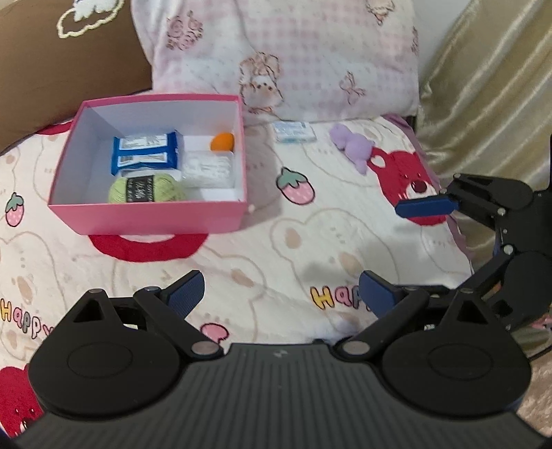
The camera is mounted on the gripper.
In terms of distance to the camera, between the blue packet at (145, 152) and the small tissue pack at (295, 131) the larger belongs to the small tissue pack.
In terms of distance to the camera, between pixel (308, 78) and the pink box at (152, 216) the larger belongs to pixel (308, 78).
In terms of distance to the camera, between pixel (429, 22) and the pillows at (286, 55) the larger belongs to pixel (429, 22).
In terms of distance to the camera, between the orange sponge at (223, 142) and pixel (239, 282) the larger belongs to the orange sponge at (223, 142).
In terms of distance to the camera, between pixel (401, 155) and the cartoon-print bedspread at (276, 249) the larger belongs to pixel (401, 155).
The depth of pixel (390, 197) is 20 inches.
